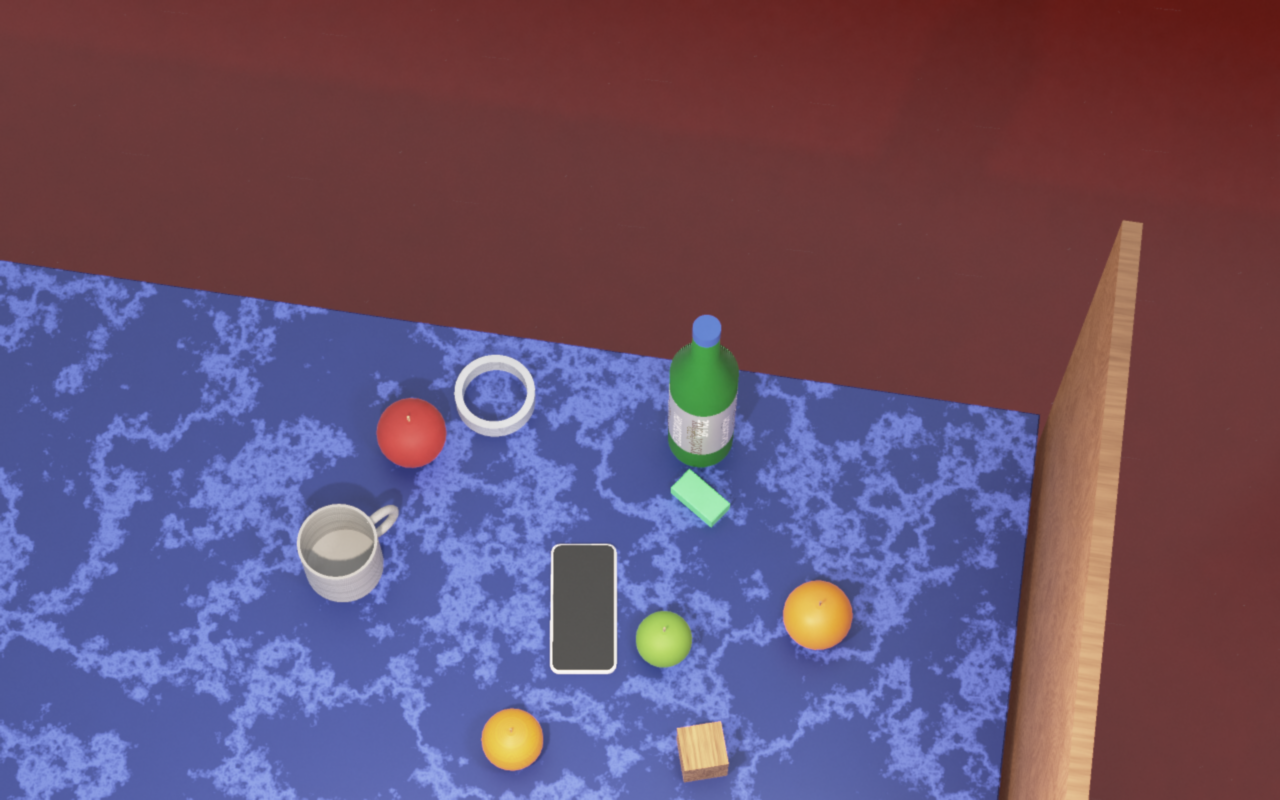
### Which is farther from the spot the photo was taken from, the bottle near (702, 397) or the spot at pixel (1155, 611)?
The spot at pixel (1155, 611)

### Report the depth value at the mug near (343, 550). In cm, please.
Approx. 290 centimeters

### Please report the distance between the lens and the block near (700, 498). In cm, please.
Approx. 291 centimeters

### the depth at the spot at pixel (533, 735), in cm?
Approx. 276 centimeters

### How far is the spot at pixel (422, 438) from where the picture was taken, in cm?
Approx. 289 centimeters

